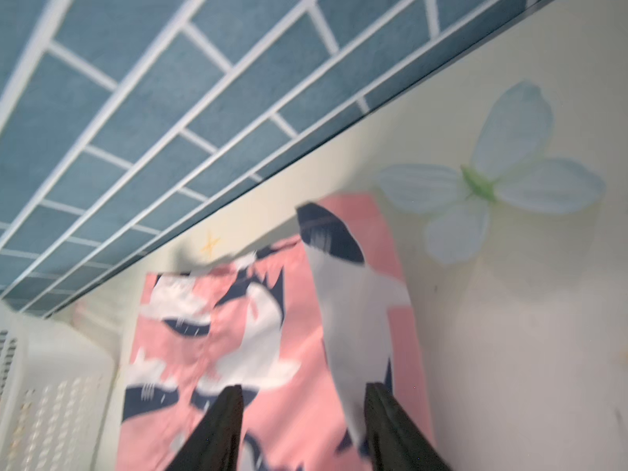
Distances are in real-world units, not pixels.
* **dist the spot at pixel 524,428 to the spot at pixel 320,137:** 22.4 cm
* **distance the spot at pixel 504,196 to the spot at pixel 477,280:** 4.9 cm
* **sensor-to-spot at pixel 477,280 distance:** 16.2 cm
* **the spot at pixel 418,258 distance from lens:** 18.1 cm
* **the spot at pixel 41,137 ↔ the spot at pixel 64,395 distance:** 26.8 cm
